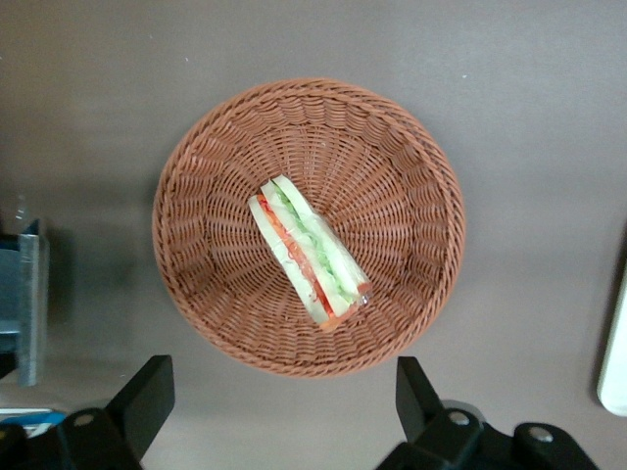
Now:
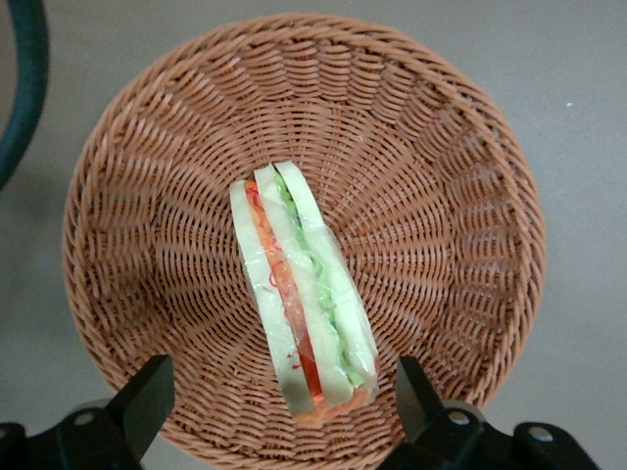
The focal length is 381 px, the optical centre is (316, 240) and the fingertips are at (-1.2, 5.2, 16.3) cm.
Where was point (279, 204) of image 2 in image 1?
[282, 206]
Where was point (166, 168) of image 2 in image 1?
[203, 200]
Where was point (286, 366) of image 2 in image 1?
[309, 301]
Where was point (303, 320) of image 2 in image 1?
[313, 273]
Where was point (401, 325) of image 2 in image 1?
[386, 260]
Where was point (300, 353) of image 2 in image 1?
[315, 292]
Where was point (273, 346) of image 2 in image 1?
[300, 292]
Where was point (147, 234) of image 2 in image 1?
[203, 245]
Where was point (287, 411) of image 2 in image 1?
[326, 334]
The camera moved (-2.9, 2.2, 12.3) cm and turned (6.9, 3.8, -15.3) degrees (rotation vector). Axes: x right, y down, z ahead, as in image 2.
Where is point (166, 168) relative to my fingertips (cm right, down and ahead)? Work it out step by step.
In image 1: (203, 200)
Lens distortion: small
With the camera's turn undone = (203, 200) rotated by (-6.9, -3.8, 15.3) degrees = (185, 213)
Shift in y = 213 − 168 = 45 px
Pixels from centre = 213 − 240 = -27 px
Depth = (focal length × move down − pixels from centre × move ahead) ÷ shift = (381 × 2.2 − (-27) × 12.3) ÷ 45 = (838.2 − (-332.1)) ÷ 45 = 1170.3 ÷ 45 = 26.0 cm
Right of the camera = (x − centre x) × depth ÷ focal length = (166 − 316) × 26.0 ÷ 381 = -10.2 cm
Down from the camera = (y − centre y) × depth ÷ focal length = (168 − 240) × 26.0 ÷ 381 = -4.9 cm
Offset = (right, down, depth) − fingertips = (-10.2, -4.9, 26.0) − (-1.2, 5.2, 16.3) = (-9.0, -10.1, 9.7) cm
Between the fingers? no
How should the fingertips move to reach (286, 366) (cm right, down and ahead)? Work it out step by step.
In image 1: (309, 301)
Lens distortion: small
With the camera's turn undone = (309, 301) rotated by (-6.9, -3.8, 15.3) degrees = (261, 341)
Shift in x = 261 − 286 = -25 px
Pixels from centre = 261 − 316 = -55 px
Depth = (focal length × move right − pixels from centre × move ahead) ÷ shift = (381 × (-2.9) − (-55) × 12.3) ÷ (-25) = (-1104.9 − (-676.5)) ÷ (-25) = -428.4 ÷ (-25) = 17.1 cm
Right of the camera = (x − centre x) × depth ÷ focal length = (286 − 316) × 17.1 ÷ 381 = -1.3 cm
Down from the camera = (y − centre y) × depth ÷ focal length = (366 − 240) × 17.1 ÷ 381 = 5.7 cm
Offset = (right, down, depth) − fingertips = (-1.3, 5.7, 17.1) − (-1.2, 5.2, 16.3) = (-0.1, 0.5, 0.8) cm
Between the fingers? maybe
